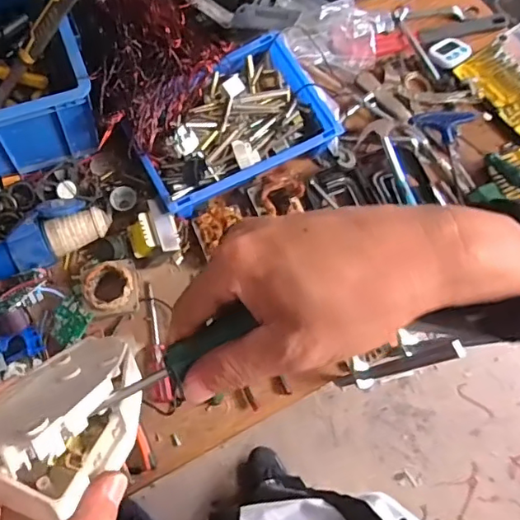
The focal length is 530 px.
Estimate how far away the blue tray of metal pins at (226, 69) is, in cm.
86.5
